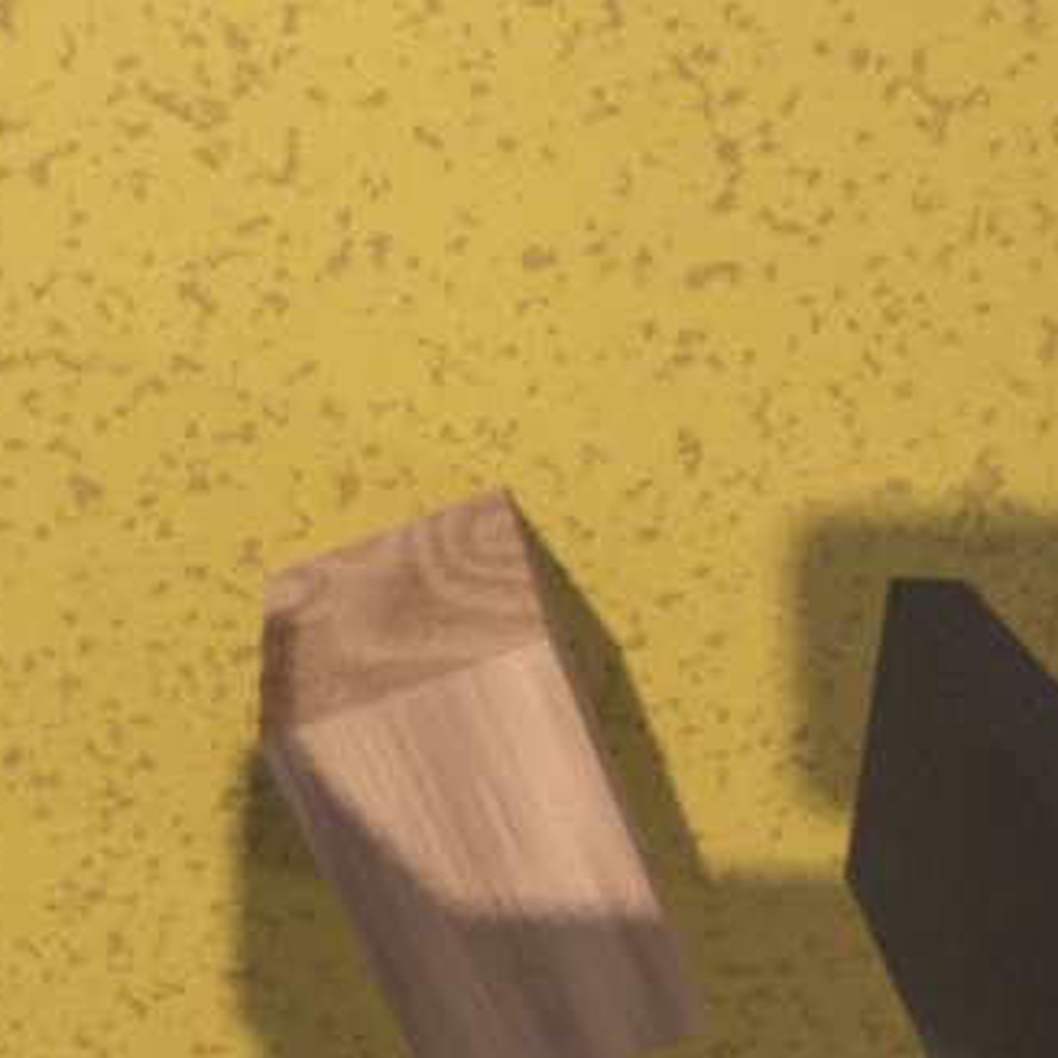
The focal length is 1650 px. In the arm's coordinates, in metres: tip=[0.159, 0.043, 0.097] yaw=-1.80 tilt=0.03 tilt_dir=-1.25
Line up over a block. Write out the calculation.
Block: at (468, 806)
Where the gripper would land: (315, 283)
Error right in the picture ≈ 0.017 m
Error up in the picture ≈ -0.050 m
Picture right, in the arm's axes = (cos(yaw), sin(yaw)) = (cos(-1.80), sin(-1.80)) = (-0.227, -0.974)
Picture up, in the arm's axes = (-sin(yaw), cos(yaw)) = (0.974, -0.227)
Move = error right * picture right + error up * picture up = 0.017 * (-0.227, -0.974) + (-0.050) * (0.974, -0.227) = (-0.053, -0.005) m
Goal = tip + move = (0.159, 0.043) + (-0.053, -0.005) = (0.106, 0.038) m
Length of the move = sqrt((-0.053)^2 + (-0.005)^2) = 0.053 m
Lined up before the move (within 0.02 m)? 0.053 >= 0.02, so no
